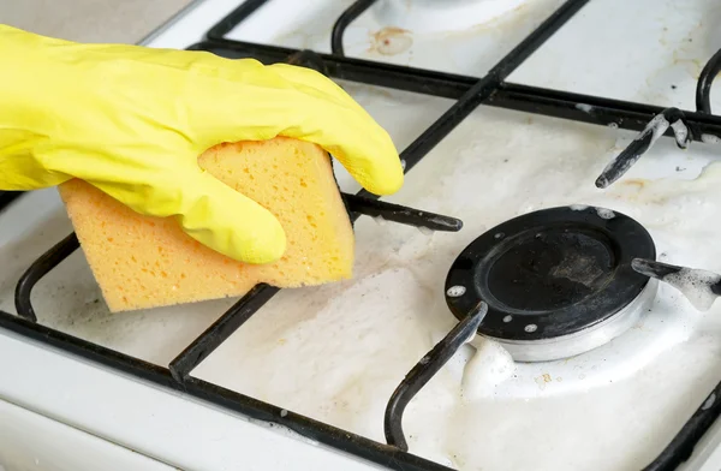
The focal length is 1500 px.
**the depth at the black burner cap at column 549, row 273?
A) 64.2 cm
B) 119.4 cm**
A

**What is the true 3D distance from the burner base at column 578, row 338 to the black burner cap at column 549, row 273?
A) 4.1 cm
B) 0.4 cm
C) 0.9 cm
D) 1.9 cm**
A

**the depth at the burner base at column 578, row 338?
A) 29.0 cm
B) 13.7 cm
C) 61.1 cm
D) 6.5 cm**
C

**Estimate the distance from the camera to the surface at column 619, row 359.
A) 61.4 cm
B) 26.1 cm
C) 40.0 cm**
A

